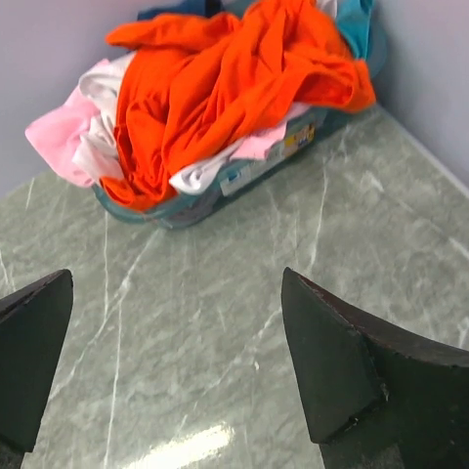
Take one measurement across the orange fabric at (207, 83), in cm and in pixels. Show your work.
Actual size ≈ 26.7 cm
Edge pixels: (117, 125), (333, 25)
Apparent size = √((333 - 117)² + (125 - 25)²) = 238 px
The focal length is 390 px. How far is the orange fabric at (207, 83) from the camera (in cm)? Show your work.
Distance = focal length · actual size / apparent size = 390 · 26.7 / 238 = 43.8 cm
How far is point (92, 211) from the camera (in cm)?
55.2
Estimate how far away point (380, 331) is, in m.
0.087
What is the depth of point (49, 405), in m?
0.430
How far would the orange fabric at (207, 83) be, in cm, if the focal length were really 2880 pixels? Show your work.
Distance = focal length · actual size / apparent size = 2880 · 26.7 / 238 = 323.1 cm
